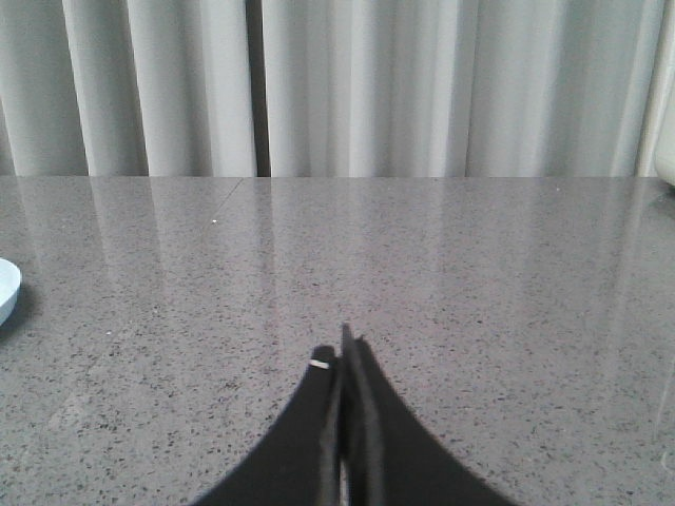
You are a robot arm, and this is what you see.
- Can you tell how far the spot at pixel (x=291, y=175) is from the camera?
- 74.4 cm
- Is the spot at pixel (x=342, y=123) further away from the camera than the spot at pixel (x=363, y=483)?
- yep
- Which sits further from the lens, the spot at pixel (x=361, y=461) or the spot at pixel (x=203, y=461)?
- the spot at pixel (x=203, y=461)
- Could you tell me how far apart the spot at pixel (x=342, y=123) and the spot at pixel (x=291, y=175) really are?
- 10.3 cm
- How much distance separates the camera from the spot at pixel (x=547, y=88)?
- 67.9 cm
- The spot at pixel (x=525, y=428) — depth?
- 25.2 cm
